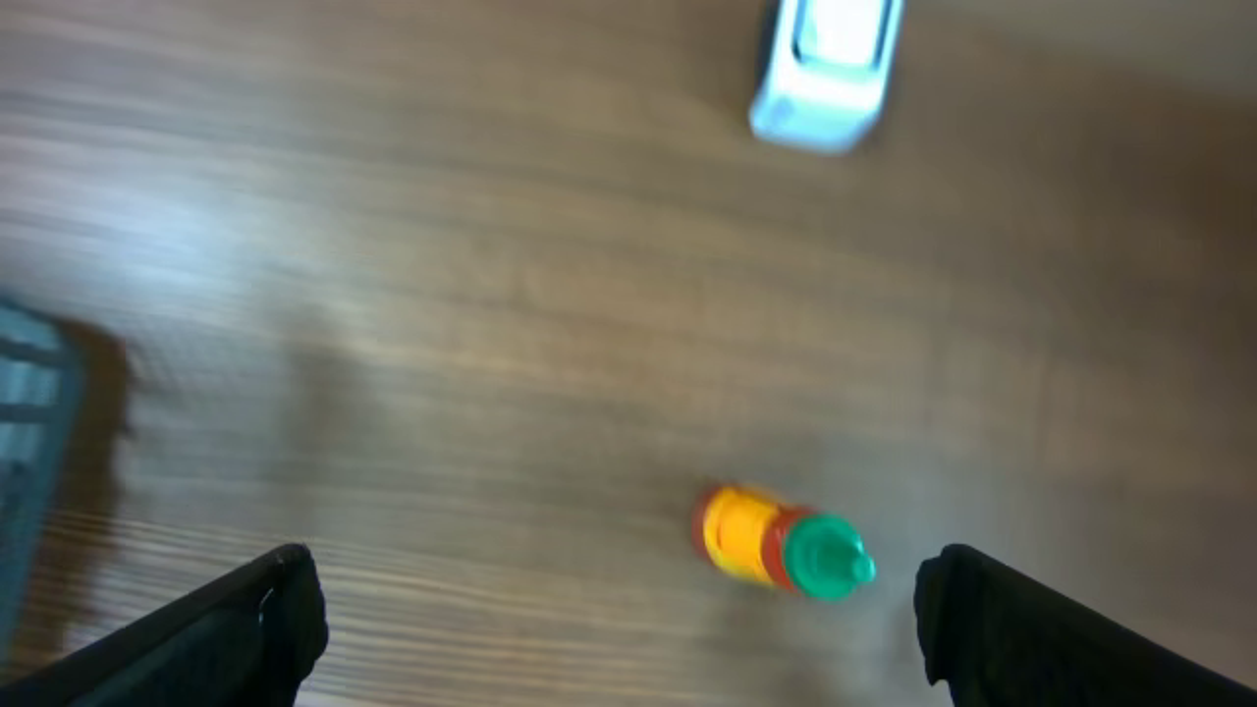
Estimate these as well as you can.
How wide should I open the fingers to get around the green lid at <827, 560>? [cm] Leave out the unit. 3.9
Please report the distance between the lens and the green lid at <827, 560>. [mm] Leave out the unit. 307
